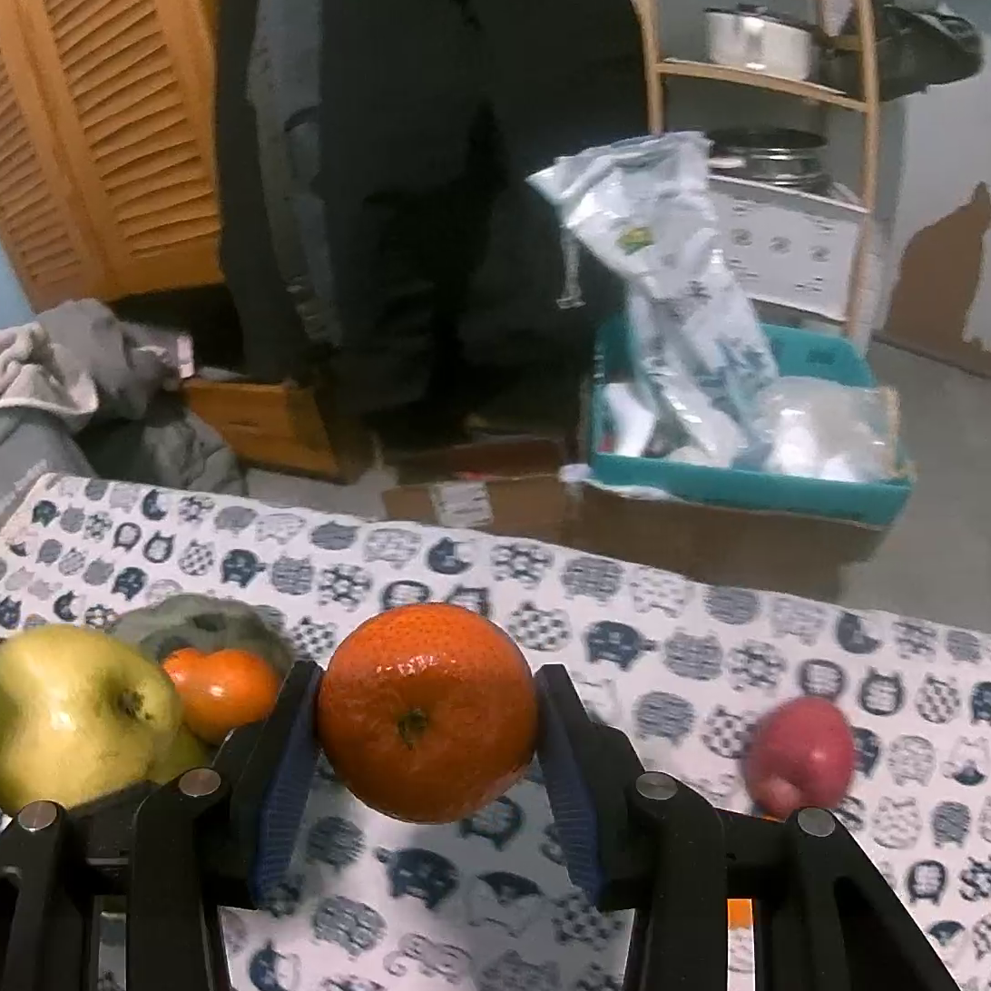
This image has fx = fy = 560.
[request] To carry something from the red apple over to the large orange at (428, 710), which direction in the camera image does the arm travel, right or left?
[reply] Left
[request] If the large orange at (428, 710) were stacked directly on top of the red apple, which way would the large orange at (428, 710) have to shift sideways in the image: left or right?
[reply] Right
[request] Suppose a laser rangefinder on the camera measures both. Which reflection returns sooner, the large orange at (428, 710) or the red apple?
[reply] The large orange
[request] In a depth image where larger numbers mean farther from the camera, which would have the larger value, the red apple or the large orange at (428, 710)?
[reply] The red apple
